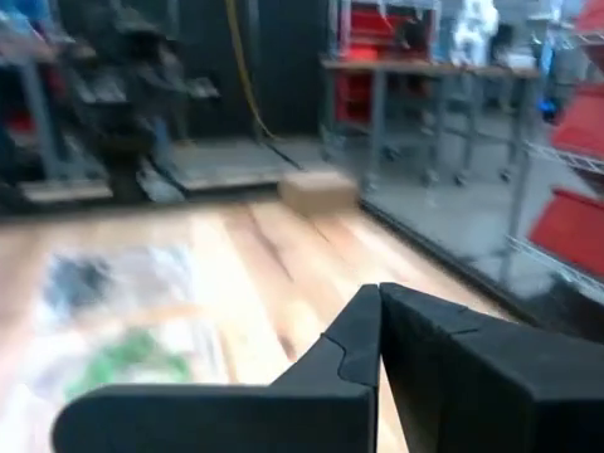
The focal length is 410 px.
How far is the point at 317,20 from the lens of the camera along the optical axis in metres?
4.070

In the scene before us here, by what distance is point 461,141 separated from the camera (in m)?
3.808

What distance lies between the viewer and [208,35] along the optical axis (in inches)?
152.25

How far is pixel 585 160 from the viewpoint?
1090mm

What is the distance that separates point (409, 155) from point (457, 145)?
480 millimetres

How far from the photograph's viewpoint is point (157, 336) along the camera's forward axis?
0.379 m

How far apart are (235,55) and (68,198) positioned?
3.685 meters

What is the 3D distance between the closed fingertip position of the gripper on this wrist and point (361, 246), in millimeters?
453

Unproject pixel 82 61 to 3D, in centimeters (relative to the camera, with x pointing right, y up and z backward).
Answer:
(-26.5, 20.1, -52.1)

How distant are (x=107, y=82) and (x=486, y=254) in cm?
209.1

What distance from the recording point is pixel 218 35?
3890 millimetres

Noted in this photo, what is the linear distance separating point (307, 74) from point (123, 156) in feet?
12.691

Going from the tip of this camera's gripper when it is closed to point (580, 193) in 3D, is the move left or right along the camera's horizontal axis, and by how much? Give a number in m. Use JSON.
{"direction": "right", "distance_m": 0.880}

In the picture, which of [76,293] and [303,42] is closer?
[76,293]

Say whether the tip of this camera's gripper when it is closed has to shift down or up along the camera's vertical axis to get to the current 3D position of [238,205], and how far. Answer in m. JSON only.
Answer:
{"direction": "up", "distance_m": 0.054}

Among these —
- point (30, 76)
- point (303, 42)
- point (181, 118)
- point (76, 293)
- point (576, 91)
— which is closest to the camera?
point (76, 293)

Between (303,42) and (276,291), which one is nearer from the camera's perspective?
(276,291)

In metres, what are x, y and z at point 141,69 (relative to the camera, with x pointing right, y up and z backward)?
(-0.195, 0.192, -0.518)

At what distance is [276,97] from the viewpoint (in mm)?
4221

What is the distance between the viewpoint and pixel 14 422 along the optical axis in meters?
0.294

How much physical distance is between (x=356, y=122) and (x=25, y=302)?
3989 millimetres

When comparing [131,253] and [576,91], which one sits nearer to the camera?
[131,253]

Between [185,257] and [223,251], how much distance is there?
0.047m

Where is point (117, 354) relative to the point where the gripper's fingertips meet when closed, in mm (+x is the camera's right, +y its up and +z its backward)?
(-175, -89, -250)

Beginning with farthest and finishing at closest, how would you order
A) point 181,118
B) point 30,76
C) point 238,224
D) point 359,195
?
point 30,76
point 359,195
point 238,224
point 181,118

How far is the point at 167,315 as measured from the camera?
1.343ft

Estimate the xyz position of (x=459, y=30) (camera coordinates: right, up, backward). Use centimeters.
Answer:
(124.1, 153.7, -309.4)
